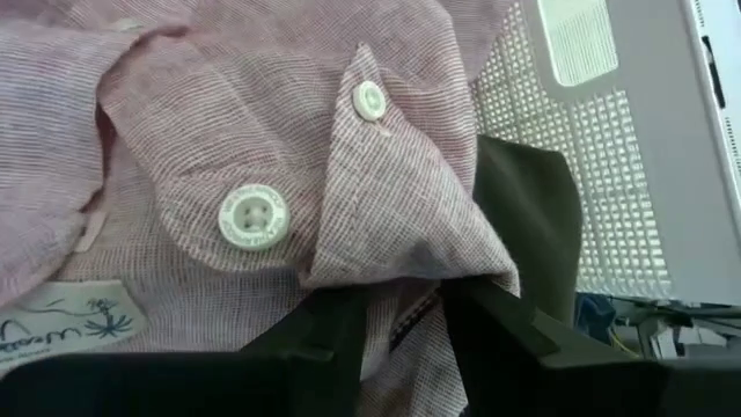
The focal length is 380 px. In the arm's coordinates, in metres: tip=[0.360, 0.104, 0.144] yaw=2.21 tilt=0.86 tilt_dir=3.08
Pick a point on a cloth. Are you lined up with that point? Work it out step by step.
Cloth: pixel (168, 109)
Where the gripper would land, going straight down: (408, 274)
Error right in the image ≈ -0.066 m
Error up in the image ≈ 0.032 m
Image right, in the arm's axes = (cos(yaw), sin(yaw)) = (cos(2.21), sin(2.21)) = (-0.597, 0.803)
Image up, in the arm's axes = (-sin(yaw), cos(yaw)) = (-0.803, -0.597)
Move = error right · image right + error up · image up = -0.066 · (-0.597, 0.803) + 0.032 · (-0.803, -0.597) = (0.014, -0.072) m
Goal = tip + move = (0.360, 0.104) + (0.014, -0.072) = (0.374, 0.032) m
Distance to move = √(0.014² + (-0.072)²) = 0.073 m
Lined up (within 0.02 m)? 0.073 ≥ 0.02, so no
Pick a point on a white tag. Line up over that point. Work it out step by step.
White tag: pixel (75, 316)
Where the gripper would land, going straight down: (408, 274)
Error right in the image ≈ -0.075 m
Error up in the image ≈ -0.013 m
Image right, in the arm's axes = (cos(yaw), sin(yaw)) = (cos(2.21), sin(2.21)) = (-0.597, 0.803)
Image up, in the arm's axes = (-sin(yaw), cos(yaw)) = (-0.803, -0.597)
Move = error right · image right + error up · image up = -0.075 · (-0.597, 0.803) + (-0.013) · (-0.803, -0.597) = (0.055, -0.052) m
Goal = tip + move = (0.360, 0.104) + (0.055, -0.052) = (0.415, 0.052) m
Distance to move = √(0.055² + (-0.052)²) = 0.076 m
Already lined up (within 0.02 m)? 0.076 ≥ 0.02, so no
